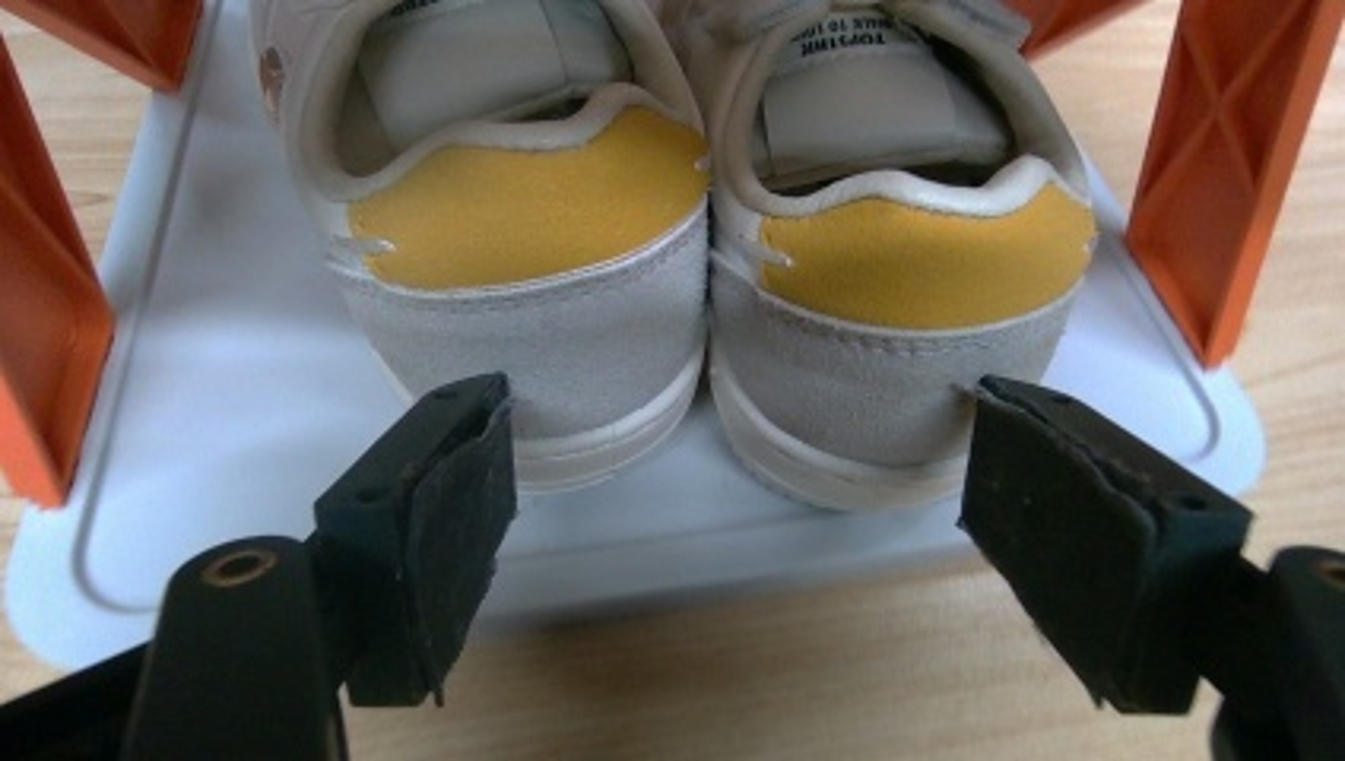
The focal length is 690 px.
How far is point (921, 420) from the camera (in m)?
0.095
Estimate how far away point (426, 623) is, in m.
0.069
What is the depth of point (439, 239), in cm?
8.0
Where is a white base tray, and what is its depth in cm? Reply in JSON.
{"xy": [249, 404], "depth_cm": 13.4}
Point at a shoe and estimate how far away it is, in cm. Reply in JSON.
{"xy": [474, 229], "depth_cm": 8.0}
